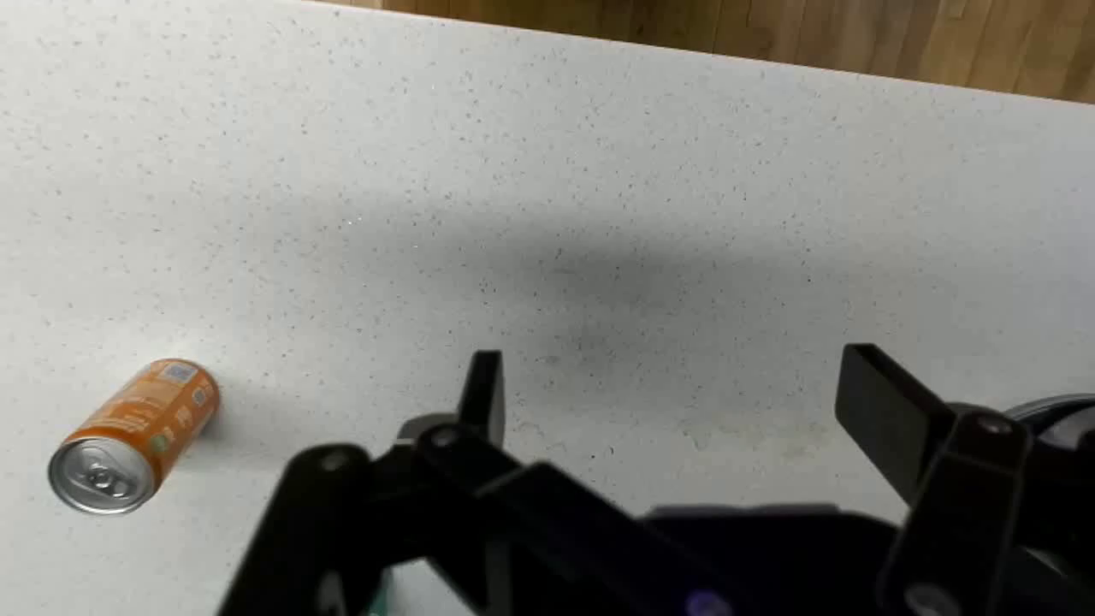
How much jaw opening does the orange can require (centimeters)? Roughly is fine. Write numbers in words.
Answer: Six centimetres.
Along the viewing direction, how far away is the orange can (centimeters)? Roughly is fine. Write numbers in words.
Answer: Thirty-six centimetres.
